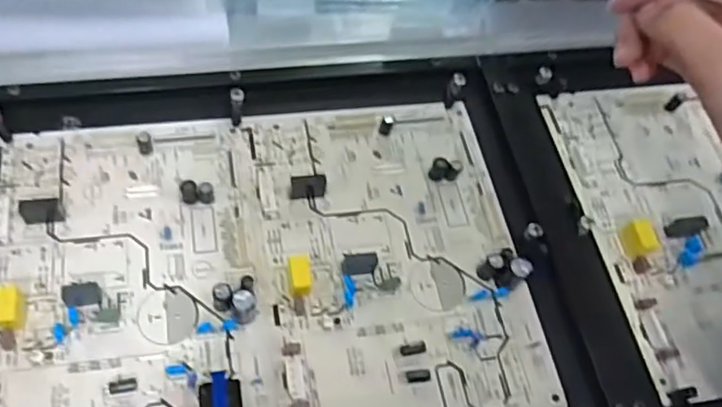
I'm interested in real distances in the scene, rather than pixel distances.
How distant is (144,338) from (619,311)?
256mm

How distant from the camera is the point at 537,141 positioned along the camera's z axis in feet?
1.282

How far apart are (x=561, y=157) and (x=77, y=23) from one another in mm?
309

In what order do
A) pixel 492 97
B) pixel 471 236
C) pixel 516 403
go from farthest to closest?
pixel 492 97, pixel 471 236, pixel 516 403

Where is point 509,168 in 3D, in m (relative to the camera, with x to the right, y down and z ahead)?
(0.087, -0.020, 0.374)

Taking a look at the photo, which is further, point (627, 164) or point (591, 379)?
point (627, 164)

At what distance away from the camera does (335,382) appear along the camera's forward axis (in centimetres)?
29.5

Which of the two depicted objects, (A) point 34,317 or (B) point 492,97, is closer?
(A) point 34,317

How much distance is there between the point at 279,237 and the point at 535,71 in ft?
0.666

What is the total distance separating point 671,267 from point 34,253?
355mm

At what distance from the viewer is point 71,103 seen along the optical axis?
0.345 metres

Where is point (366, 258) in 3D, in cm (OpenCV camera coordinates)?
(0.2, 3.0, 32.0)

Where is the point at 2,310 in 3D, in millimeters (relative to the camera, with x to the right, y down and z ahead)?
(-173, 51, 266)

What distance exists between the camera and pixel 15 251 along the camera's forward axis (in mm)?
296

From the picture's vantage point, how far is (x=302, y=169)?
1.163 feet

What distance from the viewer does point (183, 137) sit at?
350 millimetres

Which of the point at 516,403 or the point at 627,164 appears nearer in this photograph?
the point at 516,403

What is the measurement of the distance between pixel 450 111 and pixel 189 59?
169 mm

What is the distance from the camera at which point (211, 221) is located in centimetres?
32.6

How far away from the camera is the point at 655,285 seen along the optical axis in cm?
35.3

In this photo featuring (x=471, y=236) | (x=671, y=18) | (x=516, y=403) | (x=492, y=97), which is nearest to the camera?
(x=671, y=18)

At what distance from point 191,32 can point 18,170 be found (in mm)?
134

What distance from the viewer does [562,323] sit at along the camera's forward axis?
0.330 meters
